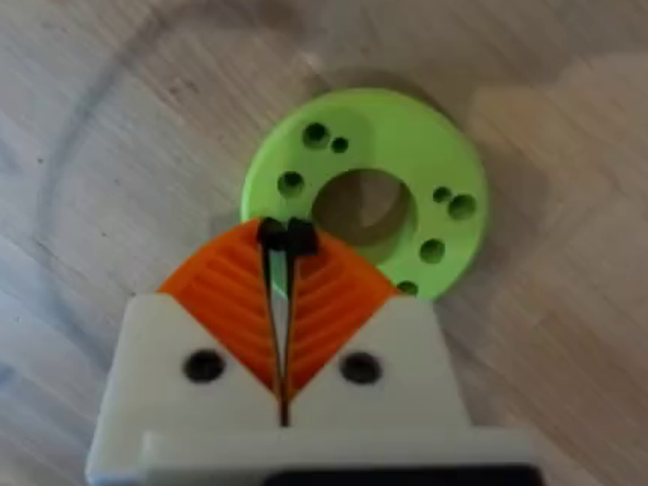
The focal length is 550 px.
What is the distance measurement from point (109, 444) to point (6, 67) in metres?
0.153

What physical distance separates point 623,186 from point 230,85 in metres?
0.151

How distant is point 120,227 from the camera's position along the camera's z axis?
0.219 metres

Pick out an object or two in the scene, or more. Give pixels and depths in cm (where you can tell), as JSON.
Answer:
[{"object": "green disc", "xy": [370, 193], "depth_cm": 21.3}, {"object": "small black screw", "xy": [289, 235]}]

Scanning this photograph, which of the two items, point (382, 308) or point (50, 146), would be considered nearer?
point (382, 308)

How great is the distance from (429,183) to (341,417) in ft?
0.332

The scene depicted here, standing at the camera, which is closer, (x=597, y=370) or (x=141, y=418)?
(x=141, y=418)

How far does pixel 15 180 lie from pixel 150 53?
0.076m

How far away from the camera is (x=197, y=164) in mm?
210

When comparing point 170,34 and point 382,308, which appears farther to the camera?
point 170,34

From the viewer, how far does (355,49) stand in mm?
197

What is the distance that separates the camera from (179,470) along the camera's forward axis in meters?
0.102

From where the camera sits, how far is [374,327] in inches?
6.14

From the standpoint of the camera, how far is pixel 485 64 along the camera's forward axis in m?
0.201

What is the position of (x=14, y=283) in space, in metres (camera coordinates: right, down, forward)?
(-0.133, 0.018, 0.227)

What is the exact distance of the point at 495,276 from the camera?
0.231m

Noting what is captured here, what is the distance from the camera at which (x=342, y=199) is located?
213 millimetres

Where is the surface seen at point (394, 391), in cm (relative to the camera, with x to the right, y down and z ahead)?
(1.6, 3.4, 12.9)
